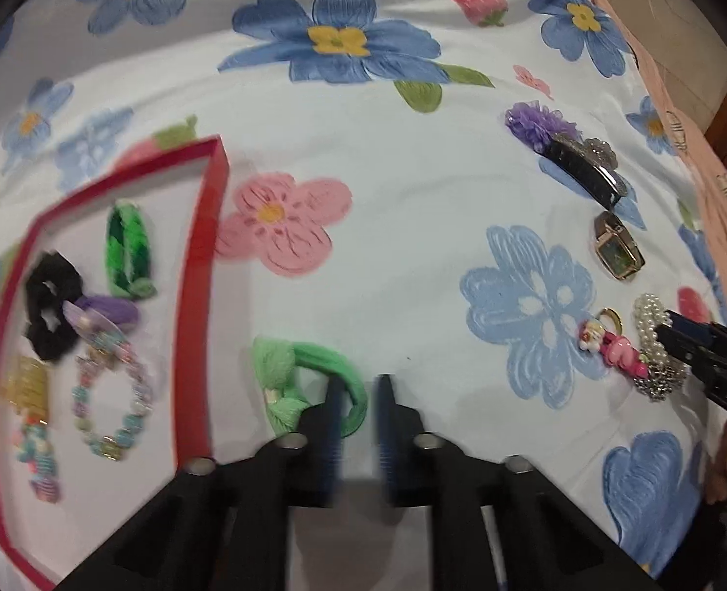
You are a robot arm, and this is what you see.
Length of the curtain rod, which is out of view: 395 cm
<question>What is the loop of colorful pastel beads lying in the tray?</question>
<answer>It looks like a beaded bracelet.</answer>
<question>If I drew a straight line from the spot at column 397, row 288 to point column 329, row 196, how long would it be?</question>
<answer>70 mm</answer>
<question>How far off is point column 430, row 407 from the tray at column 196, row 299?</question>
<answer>112 mm</answer>
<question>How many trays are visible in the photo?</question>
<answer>There is one tray.</answer>
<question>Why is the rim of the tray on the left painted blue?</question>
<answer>The rim of that tray is red, not blue.</answer>
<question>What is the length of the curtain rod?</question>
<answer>The curtain rod is 395 cm long.</answer>
